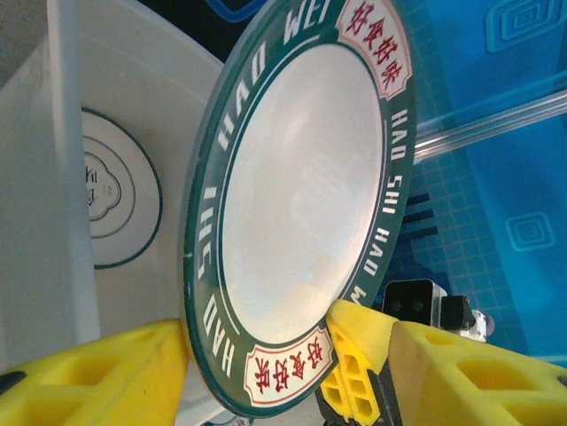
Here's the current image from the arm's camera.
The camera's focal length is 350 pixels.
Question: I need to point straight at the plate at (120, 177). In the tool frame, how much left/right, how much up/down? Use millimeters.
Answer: left 207mm, then down 80mm

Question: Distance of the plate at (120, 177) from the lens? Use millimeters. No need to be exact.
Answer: ~421mm

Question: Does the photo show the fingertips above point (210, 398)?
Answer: yes

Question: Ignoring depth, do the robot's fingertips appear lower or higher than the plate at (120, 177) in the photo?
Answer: lower

